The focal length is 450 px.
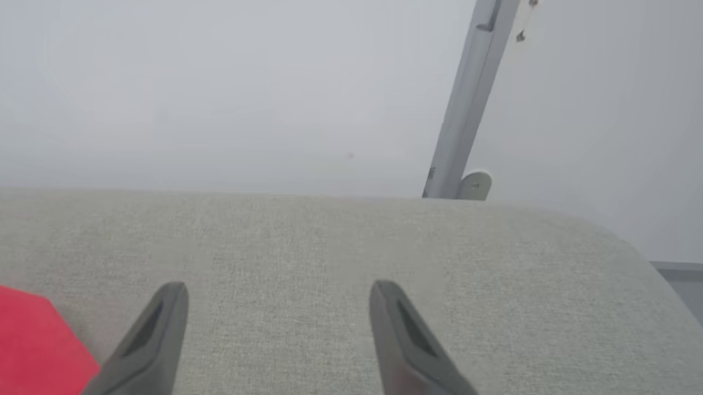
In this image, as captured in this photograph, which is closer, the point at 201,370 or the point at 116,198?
the point at 201,370

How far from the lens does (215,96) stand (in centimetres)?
48.3

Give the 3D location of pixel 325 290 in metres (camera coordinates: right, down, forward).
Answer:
(-0.018, 0.065, 0.315)

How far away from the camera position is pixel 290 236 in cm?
35.7

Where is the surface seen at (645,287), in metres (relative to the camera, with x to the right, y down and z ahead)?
(0.226, 0.071, 0.390)

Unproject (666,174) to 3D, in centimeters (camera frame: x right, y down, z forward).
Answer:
(43.6, -3.1, 71.2)

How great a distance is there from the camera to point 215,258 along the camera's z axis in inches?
12.74

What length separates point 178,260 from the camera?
0.316 metres

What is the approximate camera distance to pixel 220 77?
47.1 cm

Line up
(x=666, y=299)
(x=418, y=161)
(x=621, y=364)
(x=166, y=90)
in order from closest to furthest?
(x=621, y=364) → (x=666, y=299) → (x=166, y=90) → (x=418, y=161)

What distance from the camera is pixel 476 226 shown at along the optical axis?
41.4 centimetres

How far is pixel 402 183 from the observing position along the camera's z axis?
1.954 ft

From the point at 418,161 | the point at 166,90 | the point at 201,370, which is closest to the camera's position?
the point at 201,370

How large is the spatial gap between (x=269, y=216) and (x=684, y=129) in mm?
587

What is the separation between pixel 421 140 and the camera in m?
0.564

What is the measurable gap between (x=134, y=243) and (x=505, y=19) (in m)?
0.462

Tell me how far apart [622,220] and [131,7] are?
742mm

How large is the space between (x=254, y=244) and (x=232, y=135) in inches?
8.35

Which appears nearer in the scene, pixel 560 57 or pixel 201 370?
pixel 201 370

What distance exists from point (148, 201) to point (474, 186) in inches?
18.57

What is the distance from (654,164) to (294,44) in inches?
21.11

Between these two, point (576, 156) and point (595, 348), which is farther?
point (576, 156)

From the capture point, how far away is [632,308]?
0.363 metres
